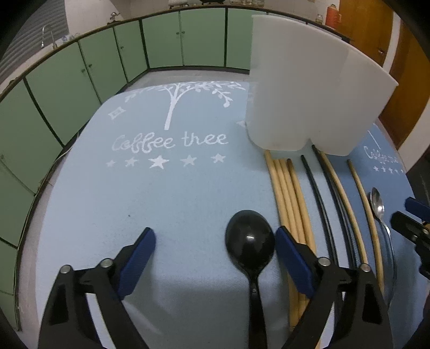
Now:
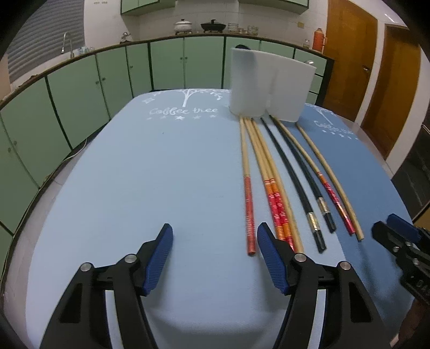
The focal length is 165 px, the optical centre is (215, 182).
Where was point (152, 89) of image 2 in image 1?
[148, 68]
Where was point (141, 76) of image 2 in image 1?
[134, 56]
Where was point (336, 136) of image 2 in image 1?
[386, 174]
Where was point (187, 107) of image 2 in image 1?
[172, 129]
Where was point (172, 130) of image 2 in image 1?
[143, 203]
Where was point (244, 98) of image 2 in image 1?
[281, 124]
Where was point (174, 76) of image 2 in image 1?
[171, 52]
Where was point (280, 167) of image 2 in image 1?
hidden
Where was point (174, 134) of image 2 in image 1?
[147, 220]
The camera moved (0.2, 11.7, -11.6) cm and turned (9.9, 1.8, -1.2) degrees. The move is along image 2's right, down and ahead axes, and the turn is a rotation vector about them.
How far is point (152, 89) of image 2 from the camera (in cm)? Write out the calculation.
Same point in image 1: (148, 68)
Lens distortion: too large to triangulate
Estimated depth ≈ 183.9 cm
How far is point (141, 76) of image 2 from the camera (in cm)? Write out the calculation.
Same point in image 1: (134, 56)
Lens distortion: too large to triangulate
Estimated depth ≈ 151.4 cm
